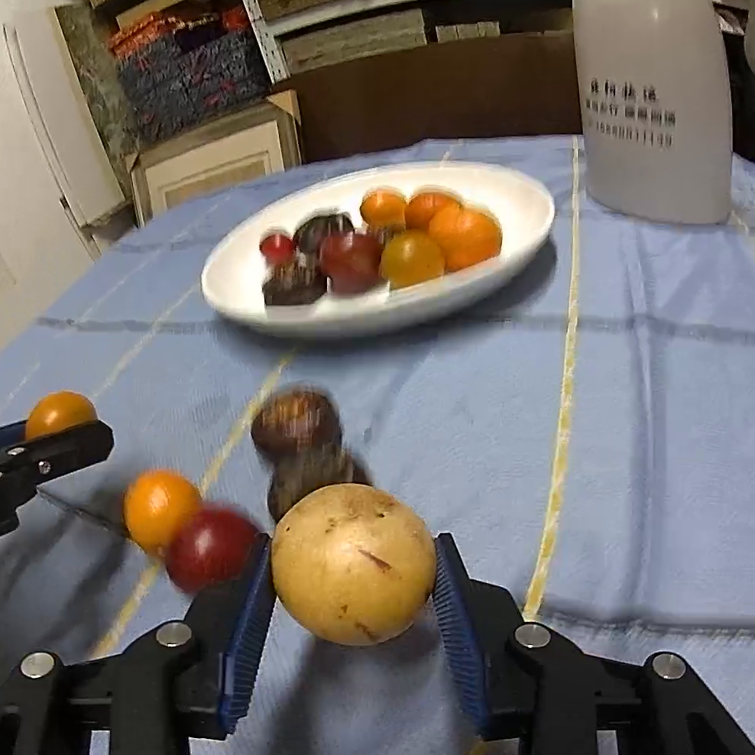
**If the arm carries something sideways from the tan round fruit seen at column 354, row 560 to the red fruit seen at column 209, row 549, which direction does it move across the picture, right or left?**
Left.

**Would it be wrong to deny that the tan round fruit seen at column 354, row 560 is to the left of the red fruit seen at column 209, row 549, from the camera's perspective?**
No.

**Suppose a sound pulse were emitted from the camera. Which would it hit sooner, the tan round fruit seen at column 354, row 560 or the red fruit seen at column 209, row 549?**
The tan round fruit.

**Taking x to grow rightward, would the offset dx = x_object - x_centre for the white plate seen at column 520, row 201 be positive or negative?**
Positive.

